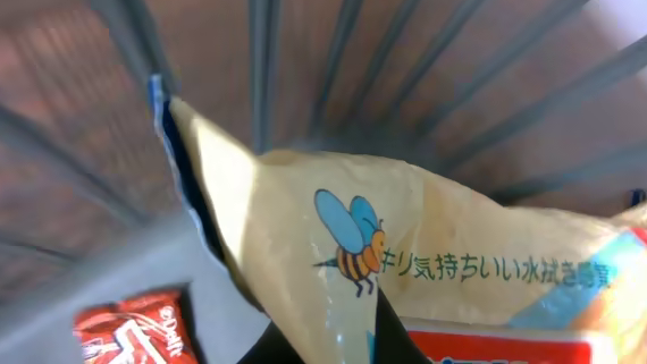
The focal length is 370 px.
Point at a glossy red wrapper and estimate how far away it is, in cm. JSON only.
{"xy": [134, 330], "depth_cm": 18.8}
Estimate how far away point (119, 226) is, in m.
0.179
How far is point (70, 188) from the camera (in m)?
0.126
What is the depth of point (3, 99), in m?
0.080
